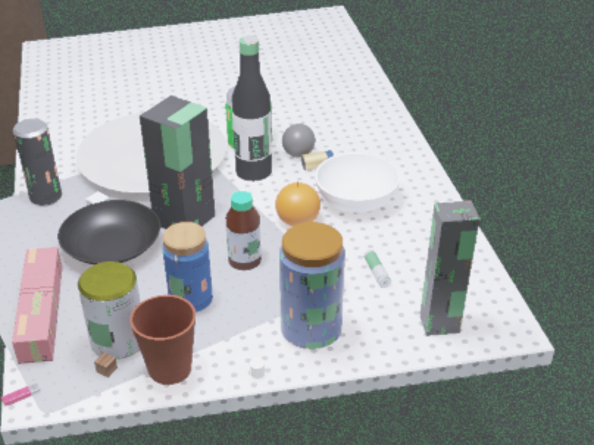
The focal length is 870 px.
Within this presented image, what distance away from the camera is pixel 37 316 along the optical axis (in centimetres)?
111.2

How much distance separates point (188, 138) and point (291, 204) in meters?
0.182

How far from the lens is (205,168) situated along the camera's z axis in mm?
1283

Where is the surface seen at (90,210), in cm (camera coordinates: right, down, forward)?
(-31.6, -1.9, 132.5)

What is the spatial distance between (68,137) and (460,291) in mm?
788

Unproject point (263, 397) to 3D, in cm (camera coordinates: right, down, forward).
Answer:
(-4.0, 21.6, 107.0)

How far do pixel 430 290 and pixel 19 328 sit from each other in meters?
0.524

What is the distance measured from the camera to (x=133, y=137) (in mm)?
1530

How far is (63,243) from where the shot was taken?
1.262 metres

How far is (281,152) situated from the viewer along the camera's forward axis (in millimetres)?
1498

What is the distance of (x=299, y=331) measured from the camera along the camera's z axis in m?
1.100

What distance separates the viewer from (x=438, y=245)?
105.3 cm

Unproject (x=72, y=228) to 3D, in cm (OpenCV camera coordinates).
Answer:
(-33.7, 0.8, 129.9)

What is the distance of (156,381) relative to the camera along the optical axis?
107.1 cm

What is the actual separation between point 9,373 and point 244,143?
1.714ft

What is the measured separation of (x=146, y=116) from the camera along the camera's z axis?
1.218 metres
